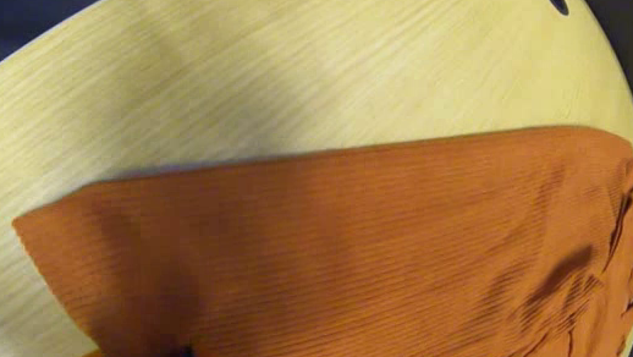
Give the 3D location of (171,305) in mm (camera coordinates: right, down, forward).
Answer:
(-46, 49, 118)

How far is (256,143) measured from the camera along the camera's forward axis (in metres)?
0.136

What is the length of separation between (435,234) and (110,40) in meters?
0.159

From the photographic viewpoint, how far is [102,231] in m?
0.106

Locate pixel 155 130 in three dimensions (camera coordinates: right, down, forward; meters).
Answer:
(-0.052, -0.019, 0.120)

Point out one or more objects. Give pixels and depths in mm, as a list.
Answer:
- table (234, 64): 135 mm

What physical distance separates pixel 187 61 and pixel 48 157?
0.061 metres

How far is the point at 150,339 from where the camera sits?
0.368 ft

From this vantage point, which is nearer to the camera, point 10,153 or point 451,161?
point 10,153

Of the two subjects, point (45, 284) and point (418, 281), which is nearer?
point (45, 284)

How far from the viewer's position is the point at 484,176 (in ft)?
0.624

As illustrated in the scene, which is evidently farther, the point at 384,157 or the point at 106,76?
the point at 384,157

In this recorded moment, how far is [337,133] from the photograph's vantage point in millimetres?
152

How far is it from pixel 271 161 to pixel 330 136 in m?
0.028

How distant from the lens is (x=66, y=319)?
0.101m

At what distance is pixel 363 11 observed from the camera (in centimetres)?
16.6

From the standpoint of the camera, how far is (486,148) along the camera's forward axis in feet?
0.632

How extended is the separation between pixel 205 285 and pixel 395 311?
8.7 cm
